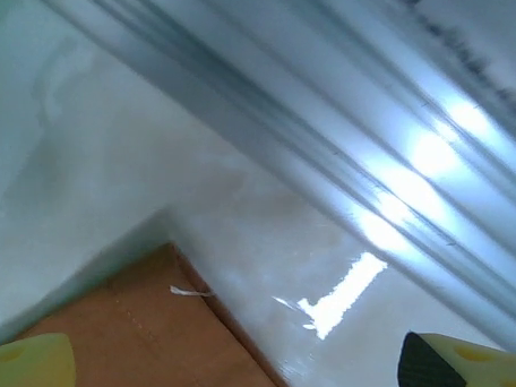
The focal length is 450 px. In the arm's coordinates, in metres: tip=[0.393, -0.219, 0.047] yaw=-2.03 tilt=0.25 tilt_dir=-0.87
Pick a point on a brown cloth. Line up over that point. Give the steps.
Brown cloth: pixel (168, 383)
Going straight down, the gripper lands at: (227, 283)
Offset right in the image ≈ -0.017 m
Offset up in the image ≈ -0.031 m
Image right, in the arm's axes = (cos(yaw), sin(yaw)) = (cos(-2.03), sin(-2.03)) = (-0.443, -0.896)
Image up, in the arm's axes = (-sin(yaw), cos(yaw)) = (0.896, -0.443)
Move = offset right · image right + offset up · image up = -0.017 · (-0.443, -0.896) + (-0.031) · (0.896, -0.443) = (-0.020, 0.029) m
New position = tip + move = (0.393, -0.219) + (-0.020, 0.029) = (0.373, -0.190) m
Length of the move = √((-0.020)² + 0.029²) = 0.035 m
Lined up to begin with (within 0.02 m)? 0.035 ≥ 0.02, so no
